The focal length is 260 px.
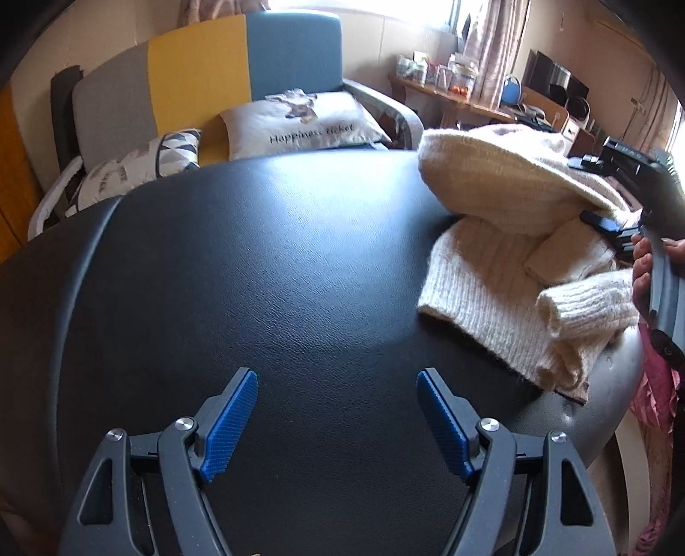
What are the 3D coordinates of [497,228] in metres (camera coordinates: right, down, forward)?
(0.178, -0.078, 0.245)

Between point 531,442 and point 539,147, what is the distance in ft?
1.22

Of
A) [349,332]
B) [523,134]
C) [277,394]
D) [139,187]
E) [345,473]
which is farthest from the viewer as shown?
[139,187]

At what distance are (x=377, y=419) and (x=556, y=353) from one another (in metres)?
0.16

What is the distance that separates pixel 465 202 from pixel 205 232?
0.29 meters

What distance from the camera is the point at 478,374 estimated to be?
0.633ft

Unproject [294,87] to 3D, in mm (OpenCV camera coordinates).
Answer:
(-164, -810, 755)

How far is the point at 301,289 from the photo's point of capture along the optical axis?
0.23m

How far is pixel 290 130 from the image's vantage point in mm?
683

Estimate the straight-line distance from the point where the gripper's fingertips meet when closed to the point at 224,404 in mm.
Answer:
61

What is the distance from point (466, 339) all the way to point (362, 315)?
0.10 m

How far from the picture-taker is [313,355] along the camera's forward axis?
0.648 feet

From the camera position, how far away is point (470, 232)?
260 millimetres

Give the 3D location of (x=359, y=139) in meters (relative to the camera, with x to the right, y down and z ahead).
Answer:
(0.076, -0.534, 0.762)

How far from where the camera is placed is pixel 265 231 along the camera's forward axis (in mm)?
270

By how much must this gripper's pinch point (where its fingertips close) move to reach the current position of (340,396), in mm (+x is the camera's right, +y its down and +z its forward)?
(2, 36, 50)

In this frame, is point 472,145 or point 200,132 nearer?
point 472,145

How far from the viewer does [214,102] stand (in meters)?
0.69

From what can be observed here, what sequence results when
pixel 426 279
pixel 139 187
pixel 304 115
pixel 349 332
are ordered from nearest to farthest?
pixel 349 332, pixel 426 279, pixel 139 187, pixel 304 115

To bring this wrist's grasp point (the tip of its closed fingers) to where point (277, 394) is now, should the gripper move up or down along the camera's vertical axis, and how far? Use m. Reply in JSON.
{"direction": "down", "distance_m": 0.035}

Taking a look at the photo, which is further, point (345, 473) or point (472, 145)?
point (472, 145)

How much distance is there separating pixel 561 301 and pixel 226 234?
12.87 inches

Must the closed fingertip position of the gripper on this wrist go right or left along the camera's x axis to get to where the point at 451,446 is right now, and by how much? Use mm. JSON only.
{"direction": "right", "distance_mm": 38}

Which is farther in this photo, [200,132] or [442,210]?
[200,132]

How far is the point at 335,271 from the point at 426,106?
4.849 feet

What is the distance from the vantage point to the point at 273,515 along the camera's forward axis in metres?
0.13

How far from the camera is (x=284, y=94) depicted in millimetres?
718
